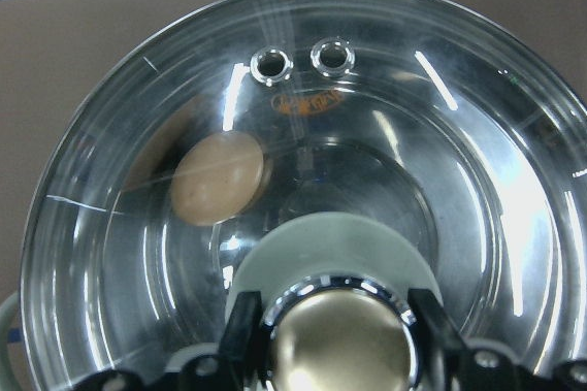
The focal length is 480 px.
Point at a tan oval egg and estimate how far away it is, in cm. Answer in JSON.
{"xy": [218, 174], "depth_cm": 24.7}
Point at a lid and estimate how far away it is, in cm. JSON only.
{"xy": [431, 164], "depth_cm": 24.0}
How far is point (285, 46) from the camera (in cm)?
21.0
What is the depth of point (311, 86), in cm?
23.0
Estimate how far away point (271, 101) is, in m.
0.233
